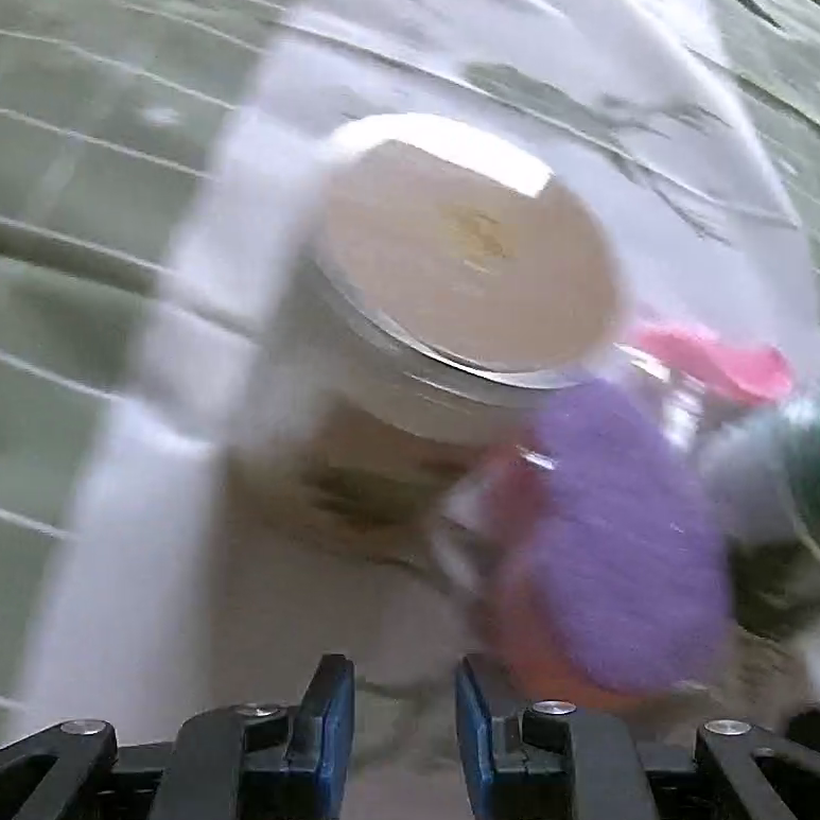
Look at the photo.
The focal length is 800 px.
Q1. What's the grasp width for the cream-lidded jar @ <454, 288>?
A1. Something like 6 cm.

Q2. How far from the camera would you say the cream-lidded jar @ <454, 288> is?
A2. Its depth is about 15 cm.

